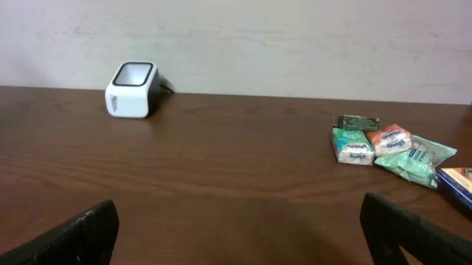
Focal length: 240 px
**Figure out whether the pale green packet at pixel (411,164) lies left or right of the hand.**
Right

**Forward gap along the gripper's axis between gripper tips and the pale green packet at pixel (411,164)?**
Roughly 0.225m

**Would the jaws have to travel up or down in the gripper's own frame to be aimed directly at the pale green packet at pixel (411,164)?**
Down

